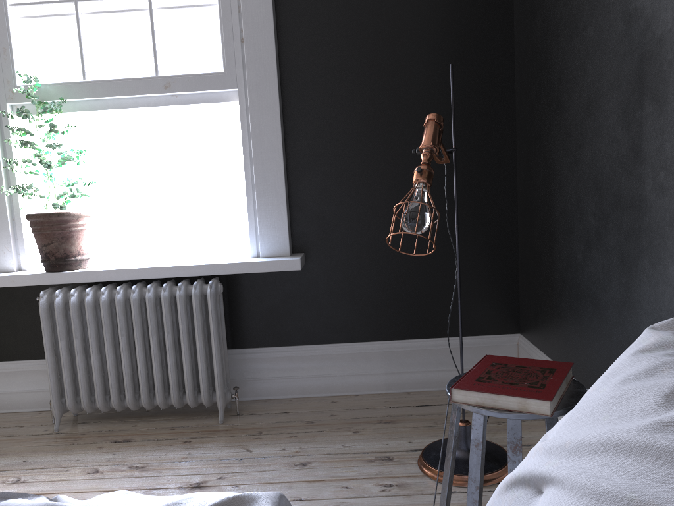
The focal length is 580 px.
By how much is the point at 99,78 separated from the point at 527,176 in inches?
100

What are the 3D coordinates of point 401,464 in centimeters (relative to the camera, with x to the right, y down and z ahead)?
(30, 93, 273)

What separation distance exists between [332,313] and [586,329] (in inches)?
61.1

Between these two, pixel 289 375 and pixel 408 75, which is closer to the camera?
pixel 408 75

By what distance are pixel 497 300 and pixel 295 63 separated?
1.90m

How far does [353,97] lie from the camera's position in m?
3.49

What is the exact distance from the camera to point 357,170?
3.54 m

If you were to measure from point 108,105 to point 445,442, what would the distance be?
8.78 feet

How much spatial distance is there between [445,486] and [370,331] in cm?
197

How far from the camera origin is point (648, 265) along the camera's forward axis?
2.03 m

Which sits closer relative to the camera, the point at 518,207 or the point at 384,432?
the point at 384,432

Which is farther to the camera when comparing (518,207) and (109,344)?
(518,207)

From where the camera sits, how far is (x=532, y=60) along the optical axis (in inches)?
123

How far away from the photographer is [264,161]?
3.40m

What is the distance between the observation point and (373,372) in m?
3.67

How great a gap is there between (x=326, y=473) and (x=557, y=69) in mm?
2187

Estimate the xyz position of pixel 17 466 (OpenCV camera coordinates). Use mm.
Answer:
(-1613, 1019, 2946)

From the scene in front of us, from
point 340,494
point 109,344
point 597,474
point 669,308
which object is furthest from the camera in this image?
point 109,344

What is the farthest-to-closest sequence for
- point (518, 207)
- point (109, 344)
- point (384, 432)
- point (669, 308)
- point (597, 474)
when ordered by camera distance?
1. point (518, 207)
2. point (109, 344)
3. point (384, 432)
4. point (669, 308)
5. point (597, 474)

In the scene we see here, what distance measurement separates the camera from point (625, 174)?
216 centimetres

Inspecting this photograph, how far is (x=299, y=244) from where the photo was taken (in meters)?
3.61

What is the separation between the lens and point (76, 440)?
127 inches

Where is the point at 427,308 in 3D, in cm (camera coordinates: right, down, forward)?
(57, 27, 364)
